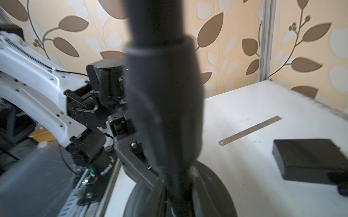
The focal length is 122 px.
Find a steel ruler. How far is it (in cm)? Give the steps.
Position in the image: (250, 129)
Edge pixels: (219, 144), (280, 117)
Size in the image = sqrt((280 - 219)^2 + (144 - 117)^2) = 67 px
Actual size: about 22.1 cm
Depth = focal length * actual size / size in the image = 122 * 22.1 / 67 = 40.2 cm
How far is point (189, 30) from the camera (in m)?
0.539
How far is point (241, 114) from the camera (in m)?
0.459
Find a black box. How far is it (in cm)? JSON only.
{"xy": [310, 159], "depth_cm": 23.7}
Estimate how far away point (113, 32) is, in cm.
52.6
